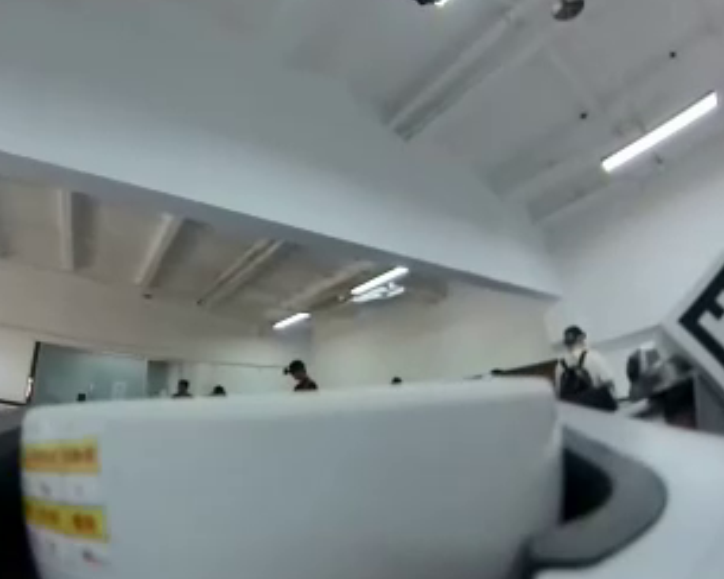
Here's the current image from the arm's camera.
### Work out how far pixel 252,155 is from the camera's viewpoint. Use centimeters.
214.0 cm

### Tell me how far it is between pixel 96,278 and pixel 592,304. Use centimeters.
836.6 cm

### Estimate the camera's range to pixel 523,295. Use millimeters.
4456 mm

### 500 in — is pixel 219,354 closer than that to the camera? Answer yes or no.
Yes

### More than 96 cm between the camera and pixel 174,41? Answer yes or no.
Yes

